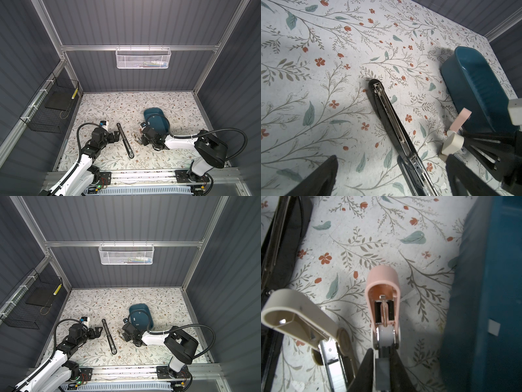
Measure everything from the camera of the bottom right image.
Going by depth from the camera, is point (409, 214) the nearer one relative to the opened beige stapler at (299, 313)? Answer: No.
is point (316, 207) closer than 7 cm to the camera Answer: No.
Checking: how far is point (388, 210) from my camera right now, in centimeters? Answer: 16 cm.
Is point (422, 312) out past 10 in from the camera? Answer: No.
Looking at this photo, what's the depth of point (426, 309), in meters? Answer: 0.13 m.
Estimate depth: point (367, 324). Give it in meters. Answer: 0.12 m.
